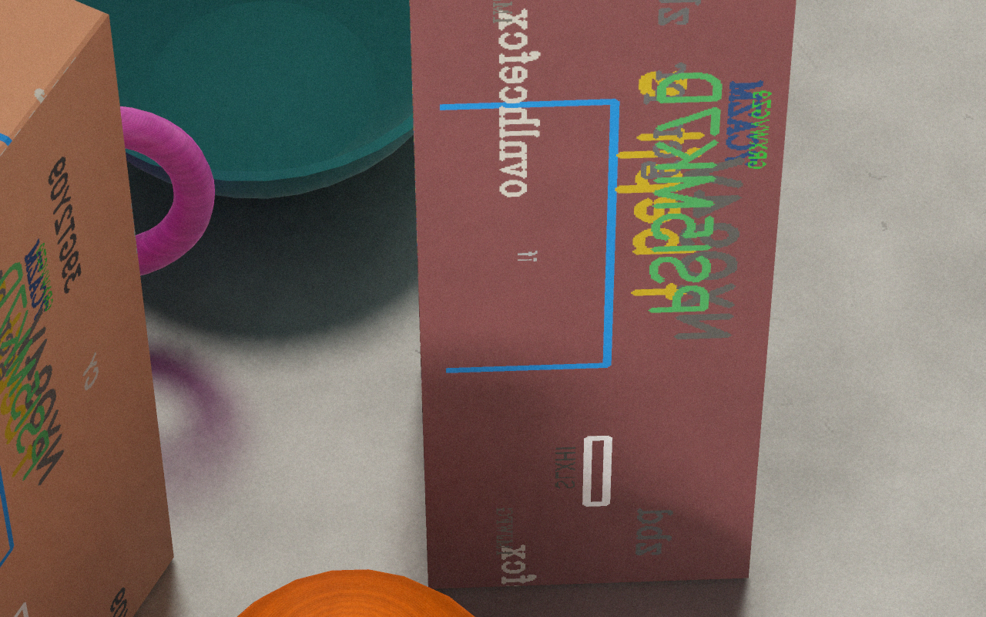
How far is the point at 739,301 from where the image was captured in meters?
0.916

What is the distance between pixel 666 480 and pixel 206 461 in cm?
12.4

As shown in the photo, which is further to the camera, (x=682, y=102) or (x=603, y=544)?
(x=603, y=544)

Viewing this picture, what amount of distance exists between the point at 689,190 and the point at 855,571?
0.159 meters

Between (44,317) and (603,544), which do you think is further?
(603,544)

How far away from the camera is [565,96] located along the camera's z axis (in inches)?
33.73

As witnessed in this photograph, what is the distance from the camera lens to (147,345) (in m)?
0.940

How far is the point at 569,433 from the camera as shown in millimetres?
954

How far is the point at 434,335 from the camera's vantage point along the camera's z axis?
922 millimetres

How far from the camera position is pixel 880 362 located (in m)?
1.044

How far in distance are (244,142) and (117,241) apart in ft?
0.606

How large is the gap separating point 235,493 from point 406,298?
7.2 cm

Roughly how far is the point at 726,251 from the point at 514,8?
0.309ft

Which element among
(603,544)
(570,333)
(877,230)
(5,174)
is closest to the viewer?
(5,174)

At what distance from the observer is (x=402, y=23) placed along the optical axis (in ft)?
3.589

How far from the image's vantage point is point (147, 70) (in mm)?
1095

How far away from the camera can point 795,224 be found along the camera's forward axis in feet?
3.510

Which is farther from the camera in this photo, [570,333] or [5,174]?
[570,333]

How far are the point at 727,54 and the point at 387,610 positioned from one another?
155 millimetres

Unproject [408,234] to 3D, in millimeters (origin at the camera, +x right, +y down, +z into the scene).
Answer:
(-21, -19, 1069)

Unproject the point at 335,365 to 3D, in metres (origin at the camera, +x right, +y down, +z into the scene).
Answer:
(-0.039, 0.014, 1.045)

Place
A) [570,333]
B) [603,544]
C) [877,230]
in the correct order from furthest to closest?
[877,230] > [603,544] > [570,333]

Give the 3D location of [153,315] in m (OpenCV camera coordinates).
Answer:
(-0.085, 0.002, 1.054)
